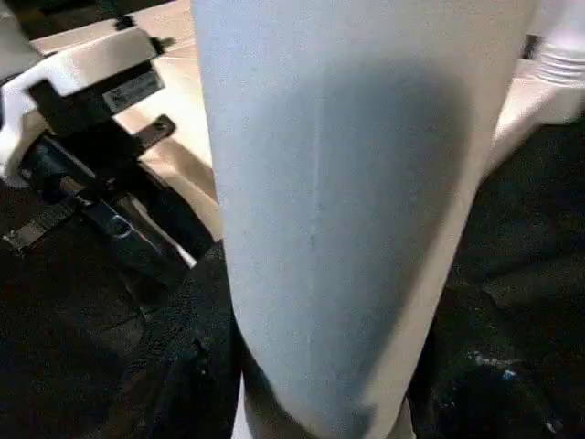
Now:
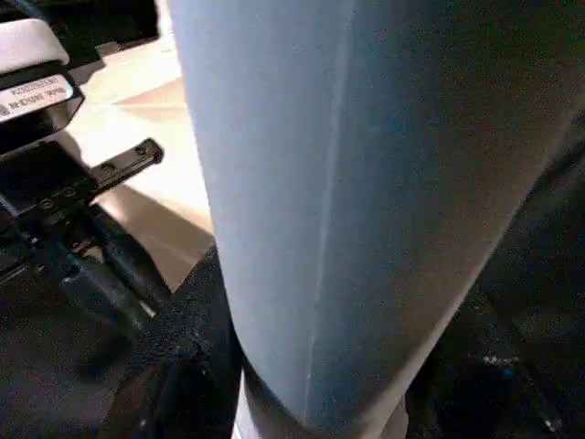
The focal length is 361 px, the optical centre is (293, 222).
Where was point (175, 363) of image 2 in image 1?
on the gripper
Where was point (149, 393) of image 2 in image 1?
on the gripper
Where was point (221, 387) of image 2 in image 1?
on the gripper
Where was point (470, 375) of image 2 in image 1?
on the gripper
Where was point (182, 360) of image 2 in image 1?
on the gripper
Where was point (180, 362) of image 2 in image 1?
on the gripper
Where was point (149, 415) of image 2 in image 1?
on the gripper
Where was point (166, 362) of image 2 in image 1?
on the gripper
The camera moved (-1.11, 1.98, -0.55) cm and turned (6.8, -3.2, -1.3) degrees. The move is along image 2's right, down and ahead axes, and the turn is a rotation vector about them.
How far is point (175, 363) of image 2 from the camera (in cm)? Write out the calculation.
Same point in image 1: it moves with the camera, so can't triangulate
Depth by eye ≈ 6.3 cm
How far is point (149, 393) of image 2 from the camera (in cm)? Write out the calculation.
Same point in image 1: it moves with the camera, so can't triangulate
Depth by eye ≈ 5.8 cm
